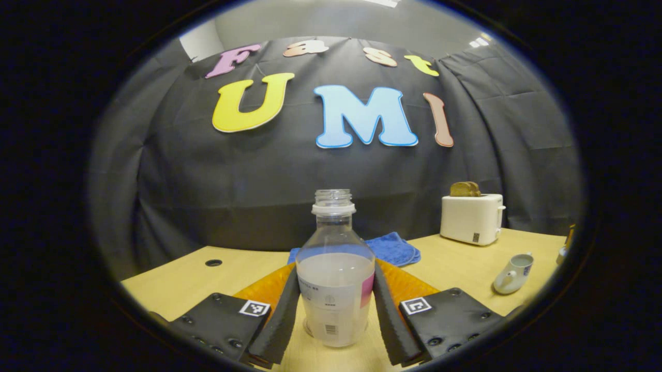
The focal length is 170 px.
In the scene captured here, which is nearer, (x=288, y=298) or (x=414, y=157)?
(x=288, y=298)

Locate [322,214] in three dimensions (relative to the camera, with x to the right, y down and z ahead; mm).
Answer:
(-6, 20, 112)

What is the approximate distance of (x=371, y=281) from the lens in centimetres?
10.1

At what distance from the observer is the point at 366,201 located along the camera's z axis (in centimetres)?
52.9

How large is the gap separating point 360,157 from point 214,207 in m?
0.55

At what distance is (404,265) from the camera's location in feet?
1.17

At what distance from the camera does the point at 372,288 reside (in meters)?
0.10

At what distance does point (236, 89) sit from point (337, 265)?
2.625ft

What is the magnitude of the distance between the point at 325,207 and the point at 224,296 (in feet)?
0.32

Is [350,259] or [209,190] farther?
[209,190]

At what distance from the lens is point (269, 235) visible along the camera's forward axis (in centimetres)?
50.0

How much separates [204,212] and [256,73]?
72.0 cm

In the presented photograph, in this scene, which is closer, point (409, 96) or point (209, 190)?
point (209, 190)

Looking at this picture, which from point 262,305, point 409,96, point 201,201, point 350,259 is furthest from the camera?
point 409,96

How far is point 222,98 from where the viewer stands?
0.49 metres

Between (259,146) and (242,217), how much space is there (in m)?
0.28

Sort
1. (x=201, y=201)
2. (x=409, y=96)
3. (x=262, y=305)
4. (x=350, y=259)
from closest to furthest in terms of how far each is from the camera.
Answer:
(x=262, y=305) → (x=350, y=259) → (x=201, y=201) → (x=409, y=96)

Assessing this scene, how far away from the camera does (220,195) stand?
48.0cm

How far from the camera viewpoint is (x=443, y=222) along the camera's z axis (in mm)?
498

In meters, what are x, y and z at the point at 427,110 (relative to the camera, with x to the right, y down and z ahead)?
(0.442, -0.412, 0.588)

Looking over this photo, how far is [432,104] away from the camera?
1.947ft

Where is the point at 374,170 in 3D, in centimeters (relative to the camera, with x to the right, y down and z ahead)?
(14.0, -7.1, 53.6)

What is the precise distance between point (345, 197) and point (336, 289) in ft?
0.24
